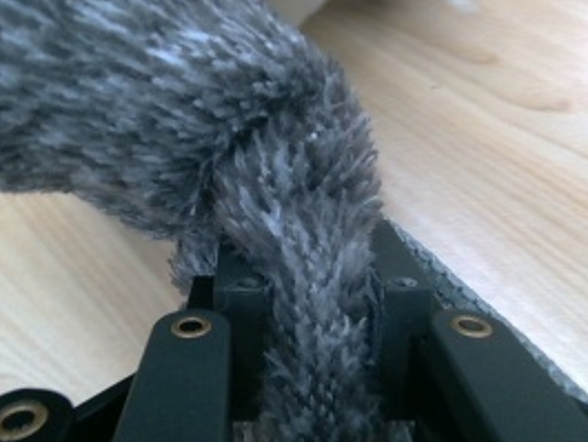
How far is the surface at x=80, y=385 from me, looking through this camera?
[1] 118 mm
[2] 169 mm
[2] 169 mm
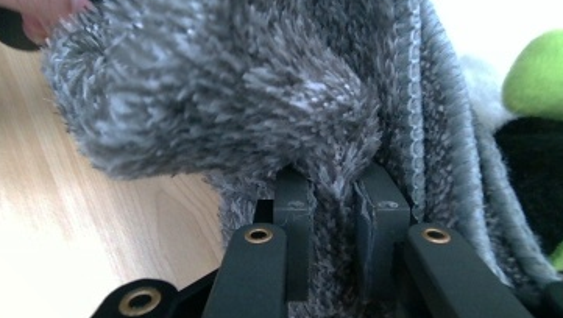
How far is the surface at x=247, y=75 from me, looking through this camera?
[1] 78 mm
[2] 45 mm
[1] 78 mm
